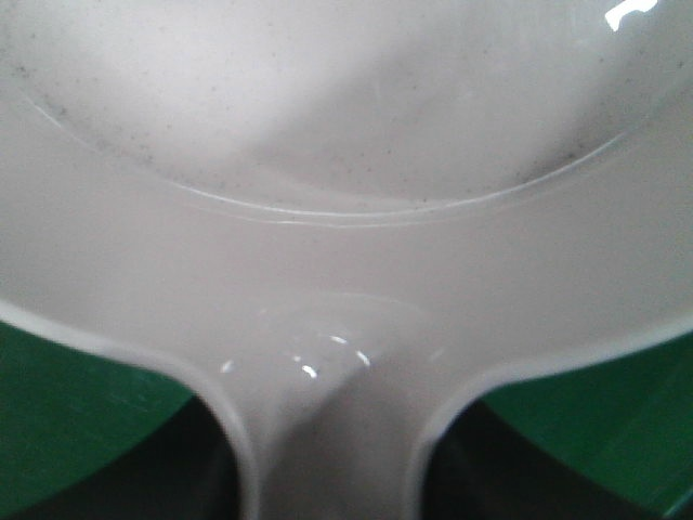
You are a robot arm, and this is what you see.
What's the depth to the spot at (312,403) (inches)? The depth is 3 inches.
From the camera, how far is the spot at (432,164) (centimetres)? Roughly 14 centimetres.
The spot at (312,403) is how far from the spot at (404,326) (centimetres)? They're about 3 centimetres apart.
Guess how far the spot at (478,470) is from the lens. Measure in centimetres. Roughly 7 centimetres.
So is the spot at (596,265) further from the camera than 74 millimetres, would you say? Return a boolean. true
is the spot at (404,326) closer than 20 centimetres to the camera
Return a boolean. true
